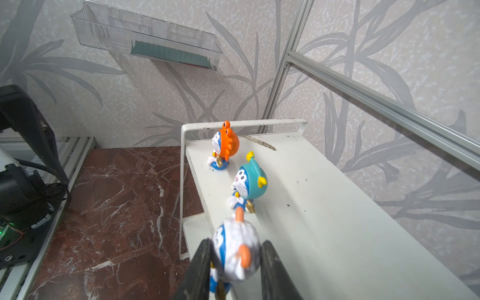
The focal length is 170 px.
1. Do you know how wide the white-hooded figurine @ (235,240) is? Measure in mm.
approximately 24 mm
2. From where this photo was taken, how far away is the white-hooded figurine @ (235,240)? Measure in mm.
approximately 86 mm
